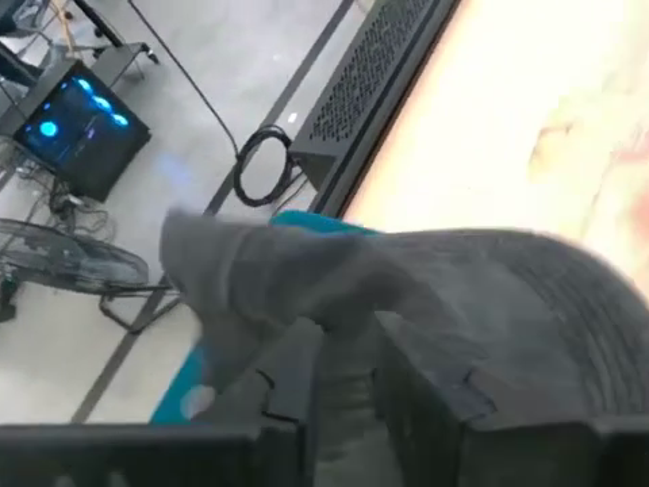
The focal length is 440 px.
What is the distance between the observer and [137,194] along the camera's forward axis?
203.6cm

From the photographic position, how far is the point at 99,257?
1409 mm

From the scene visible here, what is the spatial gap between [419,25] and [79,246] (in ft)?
4.437

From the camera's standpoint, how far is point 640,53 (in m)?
0.314

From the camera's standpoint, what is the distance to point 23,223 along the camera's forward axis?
1.385m

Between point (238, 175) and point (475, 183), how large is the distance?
1268 mm

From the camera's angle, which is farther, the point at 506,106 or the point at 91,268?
the point at 91,268

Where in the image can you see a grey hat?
[515,311]

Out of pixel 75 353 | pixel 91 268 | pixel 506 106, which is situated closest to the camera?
pixel 506 106

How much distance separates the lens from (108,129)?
6.822 ft

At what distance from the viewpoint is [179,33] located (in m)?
2.735

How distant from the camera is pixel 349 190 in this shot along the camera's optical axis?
352mm

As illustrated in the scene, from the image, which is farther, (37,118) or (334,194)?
(37,118)

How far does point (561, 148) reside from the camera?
0.300m

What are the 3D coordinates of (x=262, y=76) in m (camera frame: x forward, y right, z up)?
(2.103, -0.298, 0.805)

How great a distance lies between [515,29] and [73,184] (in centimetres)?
215.0

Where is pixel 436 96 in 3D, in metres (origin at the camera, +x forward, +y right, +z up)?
(0.370, 0.092, 0.122)

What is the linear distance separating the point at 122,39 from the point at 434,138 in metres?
2.919
